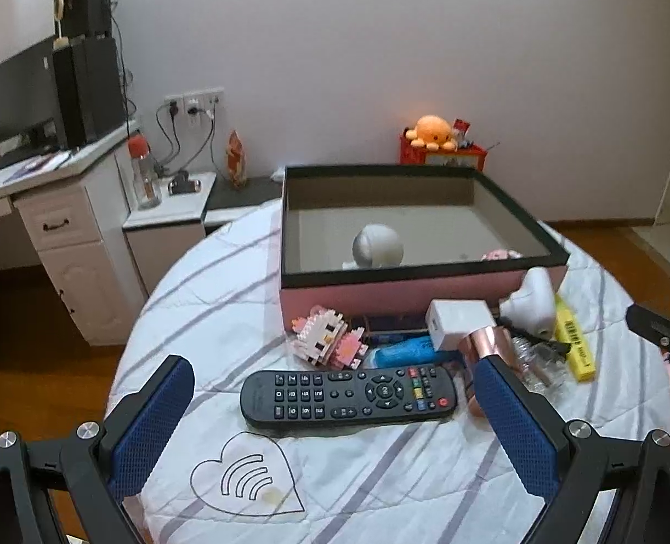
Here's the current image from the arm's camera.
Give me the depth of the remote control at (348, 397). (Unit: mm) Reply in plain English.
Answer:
It's 218 mm away.
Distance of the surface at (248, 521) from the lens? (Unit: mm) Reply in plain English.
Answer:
Roughly 153 mm.
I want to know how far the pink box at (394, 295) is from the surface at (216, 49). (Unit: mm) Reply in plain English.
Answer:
About 1244 mm.
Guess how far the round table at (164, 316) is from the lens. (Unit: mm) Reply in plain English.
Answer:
It's 288 mm away.
